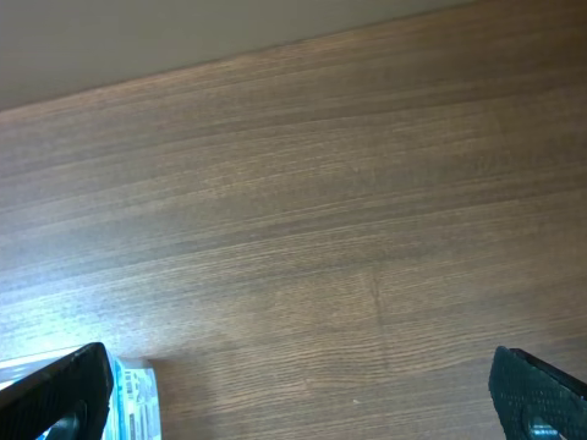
Compute the depth of the surface at [459, 53] in camera coordinates. -> Roughly 448 millimeters.
Determine whether the surface at [39, 363] is located at a distance greater than 200 millimeters from the camera. (Y/N) -> Y.
How far from the camera would you say the surface at [140, 163] is? -> Roughly 447 millimeters.
How far does the surface at [162, 119] lie from the point of view of this shot? -> Roughly 463 millimeters.
distance from camera to the surface at [434, 370]? -> Roughly 341 millimeters.
Tell me the distance between the surface at [140, 163] and the surface at [162, 119]. -> Roughly 59 millimeters.
What's the camera's distance to the surface at [281, 411]? -> Roughly 346 millimeters.
